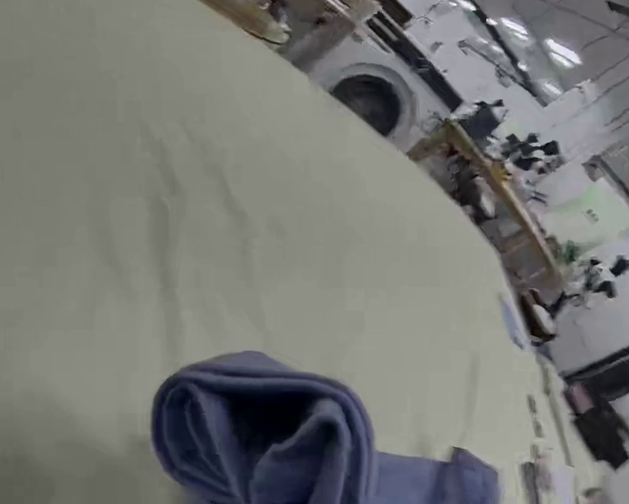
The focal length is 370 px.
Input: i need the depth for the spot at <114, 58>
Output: It's 0.420 m away.
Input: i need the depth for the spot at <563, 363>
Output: It's 4.310 m away.
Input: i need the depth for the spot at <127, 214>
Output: It's 0.306 m away.
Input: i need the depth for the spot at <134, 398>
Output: It's 0.225 m away.
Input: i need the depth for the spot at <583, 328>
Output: It's 4.198 m away.
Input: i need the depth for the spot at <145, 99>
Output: It's 0.418 m away.
